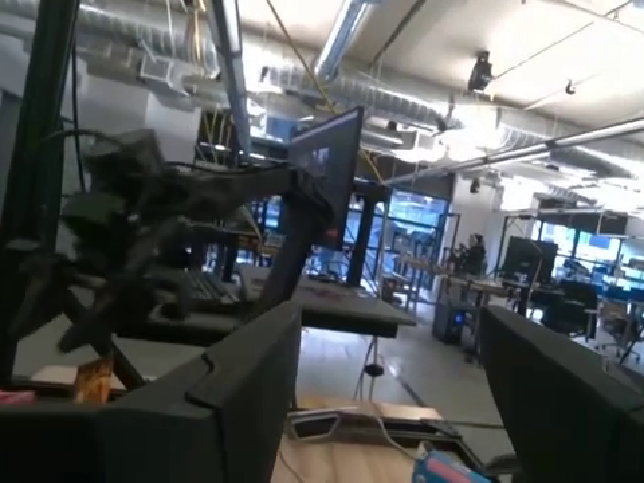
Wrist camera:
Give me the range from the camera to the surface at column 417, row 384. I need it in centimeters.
358.6 cm
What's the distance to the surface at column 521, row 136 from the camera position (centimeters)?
445.0 cm
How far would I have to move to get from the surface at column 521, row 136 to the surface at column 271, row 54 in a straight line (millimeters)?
2670 mm
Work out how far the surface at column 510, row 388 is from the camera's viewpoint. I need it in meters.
0.086 m
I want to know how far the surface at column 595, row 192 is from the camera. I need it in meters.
4.869 m
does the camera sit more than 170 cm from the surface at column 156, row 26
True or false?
True
